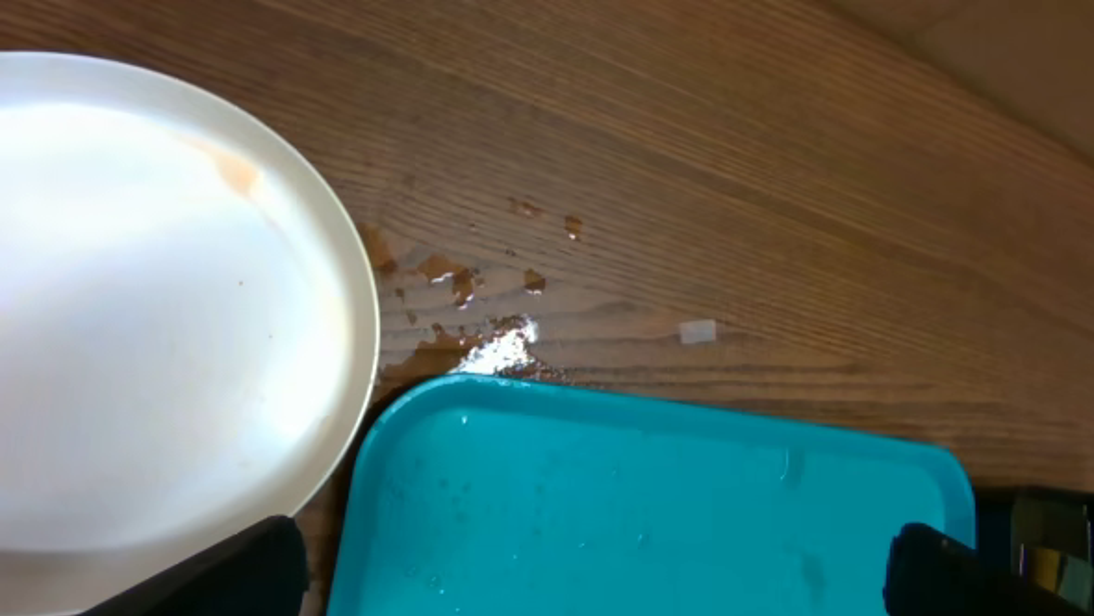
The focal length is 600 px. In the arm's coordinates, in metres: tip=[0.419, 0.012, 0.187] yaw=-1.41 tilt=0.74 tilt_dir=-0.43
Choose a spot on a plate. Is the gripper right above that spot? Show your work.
Plate: pixel (151, 334)
Spot straight below the gripper: (397, 463)
Gap right in the image ≈ -0.094 m
Gap up in the image ≈ 0.051 m
Image right, in the arm's axes = (cos(yaw), sin(yaw)) = (cos(-1.41), sin(-1.41)) = (0.160, -0.987)
Image up, in the arm's axes = (-sin(yaw), cos(yaw)) = (0.987, 0.160)
Move = gap right × image right + gap up × image up = -0.094 × (0.160, -0.987) + 0.051 × (0.987, 0.160) = (0.035, 0.101) m
Goal = tip + move = (0.419, 0.012) + (0.035, 0.101) = (0.454, 0.113) m
Distance to move = √(0.035² + 0.101²) = 0.107 m
Lined up (within 0.02 m)? 0.107 ≥ 0.02, so no
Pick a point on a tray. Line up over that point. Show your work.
Tray: pixel (649, 520)
Spot straight below the gripper: (397, 463)
Gap right in the image ≈ 0.131 m
Gap up in the image ≈ -0.032 m
Image right, in the arm's axes = (cos(yaw), sin(yaw)) = (cos(-1.41), sin(-1.41)) = (0.160, -0.987)
Image up, in the arm's axes = (-sin(yaw), cos(yaw)) = (0.987, 0.160)
Move = gap right × image right + gap up × image up = 0.131 × (0.160, -0.987) + (-0.032) × (0.987, 0.160) = (-0.011, -0.134) m
Goal = tip + move = (0.419, 0.012) + (-0.011, -0.134) = (0.408, -0.122) m
Distance to move = √((-0.011)² + (-0.134)²) = 0.134 m
Lined up before moving (within 0.02 m)? 0.134 ≥ 0.02, so no
